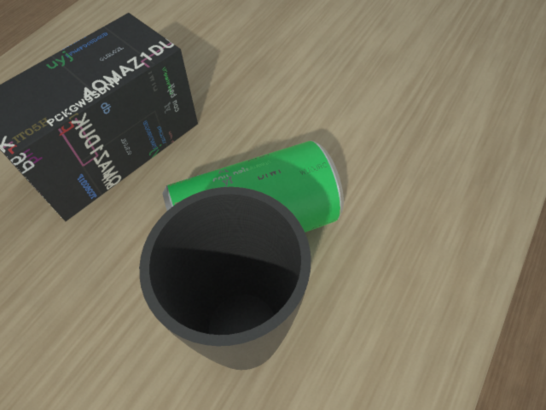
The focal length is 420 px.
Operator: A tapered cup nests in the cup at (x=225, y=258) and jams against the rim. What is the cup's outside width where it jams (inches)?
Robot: 2.8
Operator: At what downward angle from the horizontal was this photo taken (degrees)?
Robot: 59
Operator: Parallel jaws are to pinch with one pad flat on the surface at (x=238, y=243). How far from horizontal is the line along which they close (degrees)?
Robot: 5
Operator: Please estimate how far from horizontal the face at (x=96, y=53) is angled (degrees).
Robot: 0
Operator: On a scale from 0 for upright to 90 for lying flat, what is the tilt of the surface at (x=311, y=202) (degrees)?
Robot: 39
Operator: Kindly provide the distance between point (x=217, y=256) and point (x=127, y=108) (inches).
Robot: 5.8
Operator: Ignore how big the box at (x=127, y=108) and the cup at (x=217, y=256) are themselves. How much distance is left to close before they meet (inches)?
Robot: 5.2
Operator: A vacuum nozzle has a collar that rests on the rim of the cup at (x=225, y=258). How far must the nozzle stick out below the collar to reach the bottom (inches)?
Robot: 4.7
